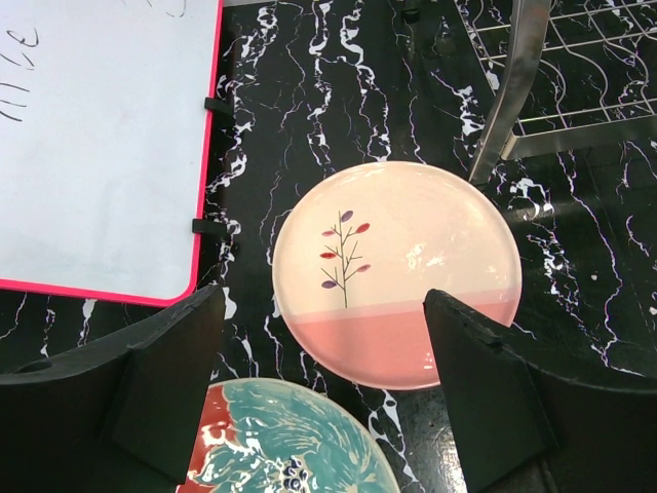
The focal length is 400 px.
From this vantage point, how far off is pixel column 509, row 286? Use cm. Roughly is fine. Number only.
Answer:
33
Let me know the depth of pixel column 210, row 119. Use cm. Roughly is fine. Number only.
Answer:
41
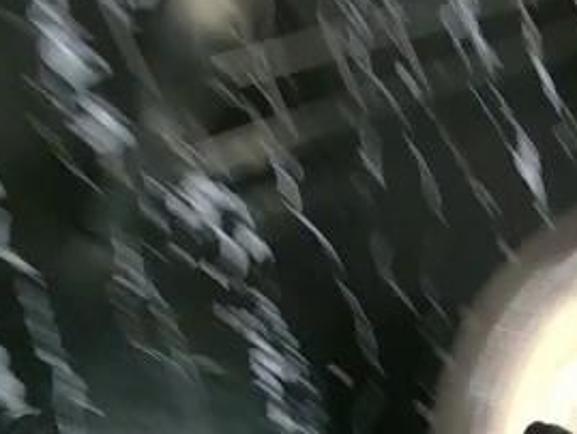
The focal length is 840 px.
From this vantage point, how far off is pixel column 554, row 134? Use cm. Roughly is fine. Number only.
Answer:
47
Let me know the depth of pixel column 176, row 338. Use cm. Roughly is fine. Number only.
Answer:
35
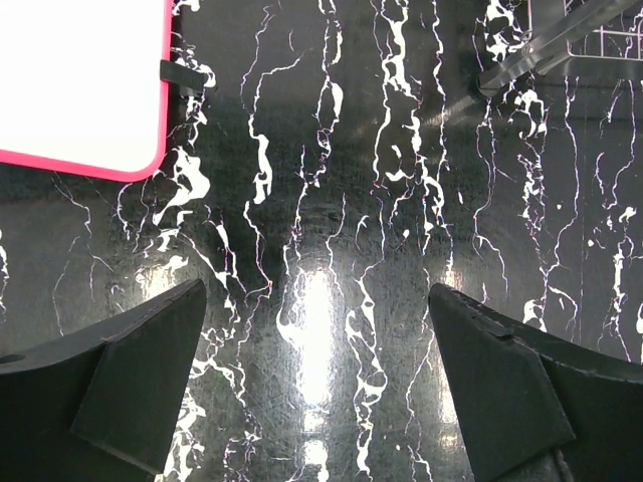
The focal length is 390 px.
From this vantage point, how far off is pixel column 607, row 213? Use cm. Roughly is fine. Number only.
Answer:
37
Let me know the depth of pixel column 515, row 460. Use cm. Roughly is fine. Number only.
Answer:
9
